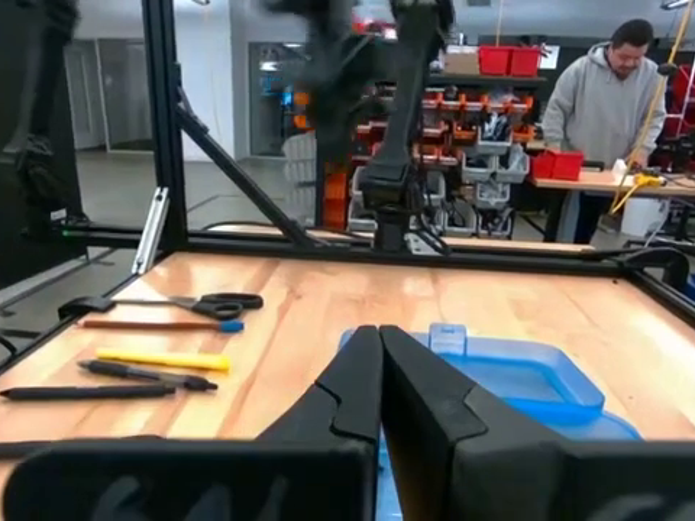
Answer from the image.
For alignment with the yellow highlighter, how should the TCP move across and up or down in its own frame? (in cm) left by 13.8 cm, down by 19.0 cm
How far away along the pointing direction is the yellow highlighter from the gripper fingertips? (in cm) around 29.2 cm
